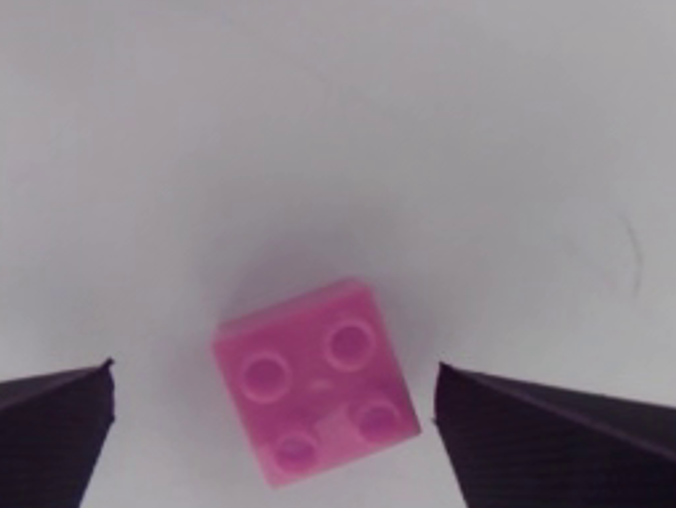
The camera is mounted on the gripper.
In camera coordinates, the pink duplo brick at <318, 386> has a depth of 10.8 centimeters.
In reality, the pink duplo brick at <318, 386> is 3.1 centimeters wide.
